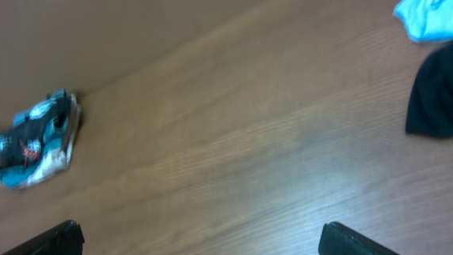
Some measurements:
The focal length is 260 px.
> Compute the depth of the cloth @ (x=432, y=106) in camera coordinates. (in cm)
The cloth @ (x=432, y=106) sits about 34.5cm away.
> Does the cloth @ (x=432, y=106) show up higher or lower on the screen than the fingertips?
In the image, the cloth @ (x=432, y=106) appears higher than the fingertips.
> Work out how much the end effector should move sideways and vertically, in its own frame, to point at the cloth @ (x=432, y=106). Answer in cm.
It's 31.3cm to the right and 2.9cm down in the gripper's frame.
